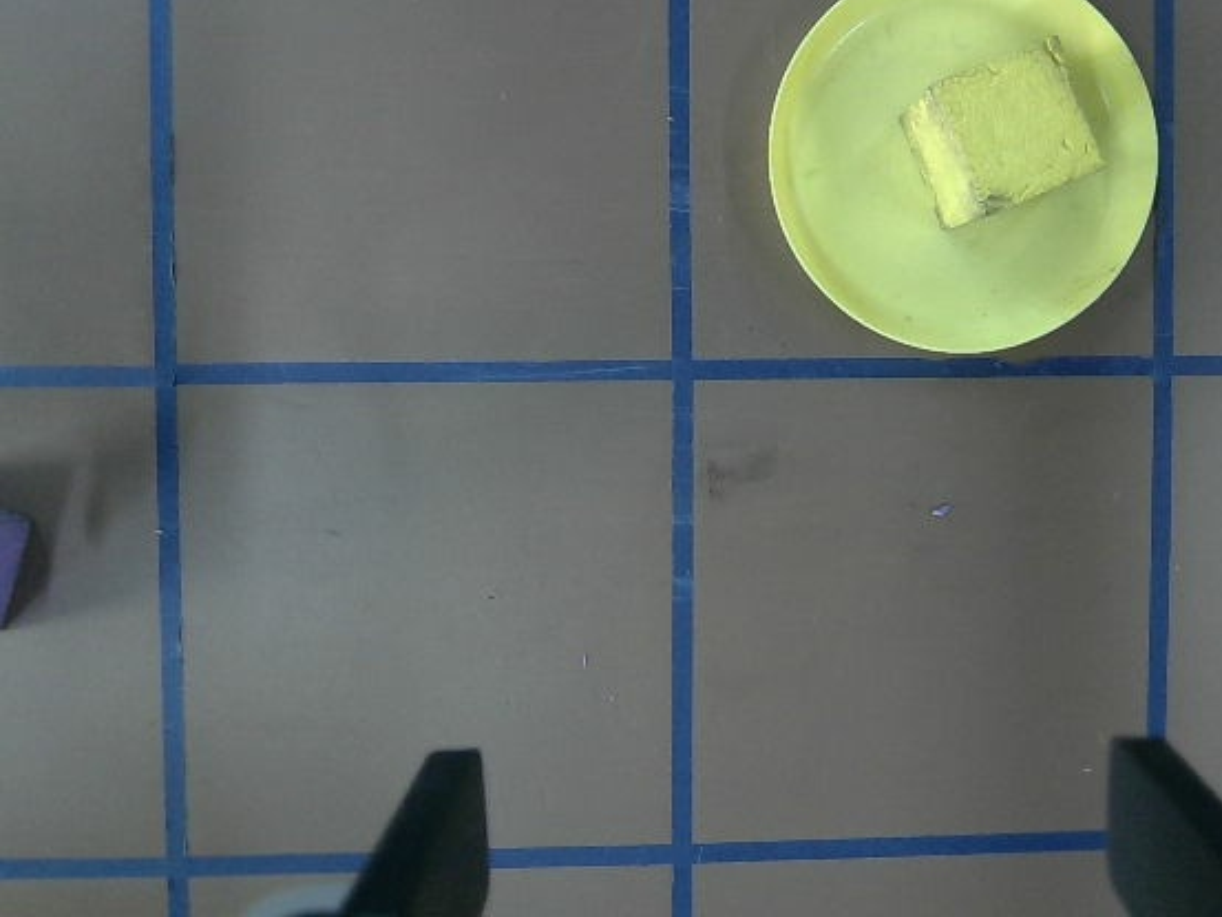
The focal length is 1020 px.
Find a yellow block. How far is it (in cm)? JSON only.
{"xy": [1006, 131], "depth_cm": 43.0}
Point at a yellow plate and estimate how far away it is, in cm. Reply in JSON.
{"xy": [840, 188], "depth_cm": 48.8}
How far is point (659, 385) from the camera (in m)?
0.492
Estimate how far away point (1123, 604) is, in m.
0.509
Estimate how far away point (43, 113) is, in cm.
47.1
